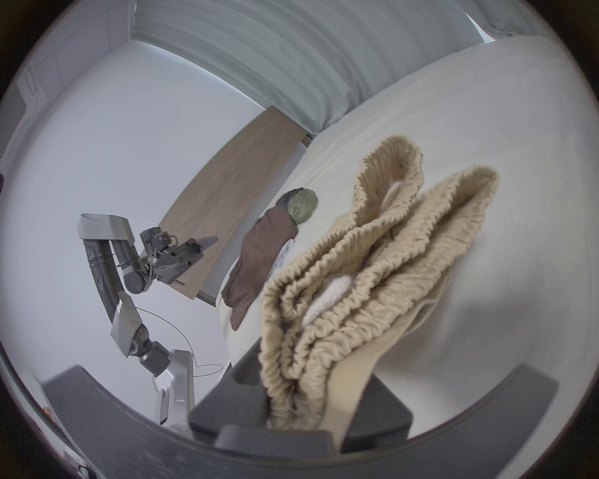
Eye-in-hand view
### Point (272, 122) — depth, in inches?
43.5 inches

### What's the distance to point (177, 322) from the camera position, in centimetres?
75.4 centimetres

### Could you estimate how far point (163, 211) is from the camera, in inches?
30.5 inches

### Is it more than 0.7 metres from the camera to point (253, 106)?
yes

